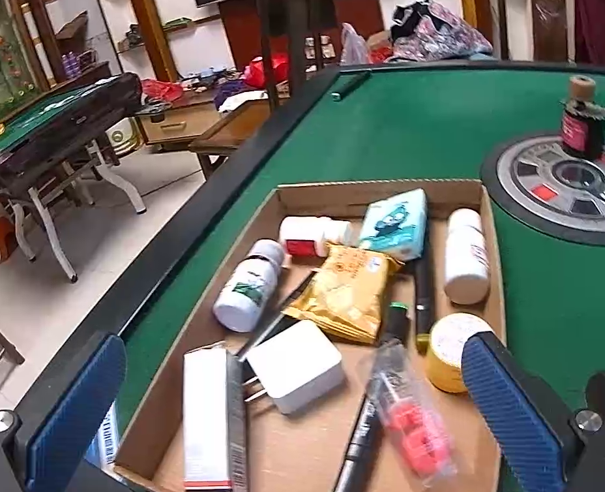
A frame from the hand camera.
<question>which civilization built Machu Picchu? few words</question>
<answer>The Inca</answer>
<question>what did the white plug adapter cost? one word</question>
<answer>Unknown</answer>
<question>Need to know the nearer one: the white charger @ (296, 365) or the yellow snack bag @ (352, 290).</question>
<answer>the white charger</answer>
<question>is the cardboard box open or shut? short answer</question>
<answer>Open at the top</answer>
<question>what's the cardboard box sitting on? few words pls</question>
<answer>A green felt-topped table</answer>
